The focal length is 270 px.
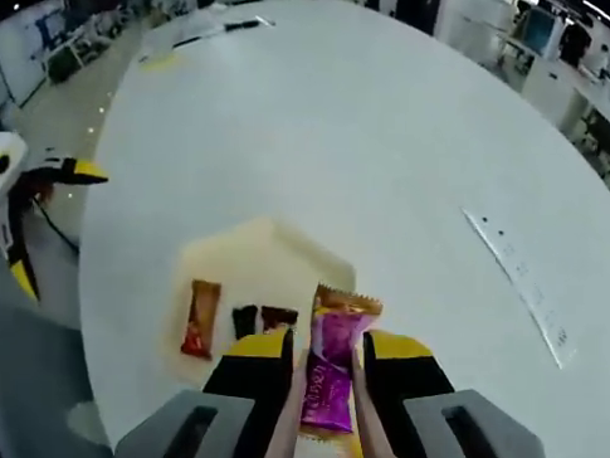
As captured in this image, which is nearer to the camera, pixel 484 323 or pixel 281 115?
pixel 484 323

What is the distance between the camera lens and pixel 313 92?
1.657 ft

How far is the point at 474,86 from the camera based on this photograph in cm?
57.0

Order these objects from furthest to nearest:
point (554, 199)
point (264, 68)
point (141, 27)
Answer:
point (141, 27) > point (264, 68) > point (554, 199)

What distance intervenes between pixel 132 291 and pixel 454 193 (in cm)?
48.0

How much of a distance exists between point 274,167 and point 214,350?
0.264 meters

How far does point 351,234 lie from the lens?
329 millimetres

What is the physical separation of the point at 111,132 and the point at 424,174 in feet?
2.180

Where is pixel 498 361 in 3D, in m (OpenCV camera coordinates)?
(0.226, 0.165, 0.229)

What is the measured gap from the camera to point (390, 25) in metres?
0.852

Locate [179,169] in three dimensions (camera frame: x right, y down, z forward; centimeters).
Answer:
(-20.8, -9.5, 39.6)

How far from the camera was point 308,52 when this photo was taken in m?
0.636

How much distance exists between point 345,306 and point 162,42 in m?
1.235

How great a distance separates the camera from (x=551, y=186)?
0.370 m

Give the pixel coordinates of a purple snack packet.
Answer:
[328,371]

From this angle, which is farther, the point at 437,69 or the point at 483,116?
the point at 437,69

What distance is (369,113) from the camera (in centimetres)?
46.4

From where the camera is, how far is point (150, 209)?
355mm
